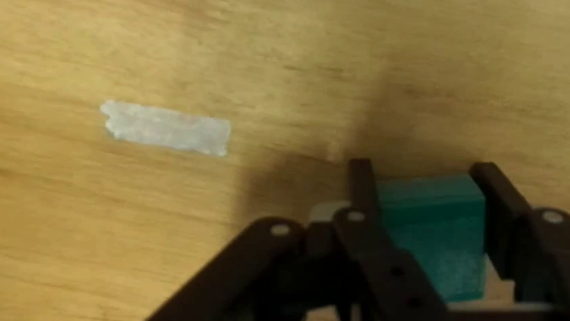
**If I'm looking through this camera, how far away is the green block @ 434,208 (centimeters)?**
The camera is 14.2 cm from the green block @ 434,208.

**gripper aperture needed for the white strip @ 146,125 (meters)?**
Approximately 0.012 m.

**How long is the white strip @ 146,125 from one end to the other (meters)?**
I'd guess 0.039 m.

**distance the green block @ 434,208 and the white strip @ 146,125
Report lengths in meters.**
Roughly 0.094 m in a straight line.

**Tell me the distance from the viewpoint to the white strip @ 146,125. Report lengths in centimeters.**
The depth is 16.1 cm.

